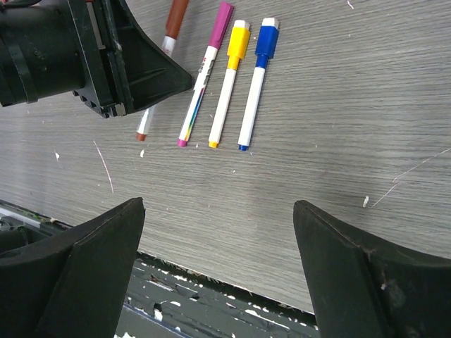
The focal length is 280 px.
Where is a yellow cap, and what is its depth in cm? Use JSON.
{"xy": [240, 36], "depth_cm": 23.7}
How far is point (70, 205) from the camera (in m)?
0.403
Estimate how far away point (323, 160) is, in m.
0.213
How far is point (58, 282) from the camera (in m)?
0.073
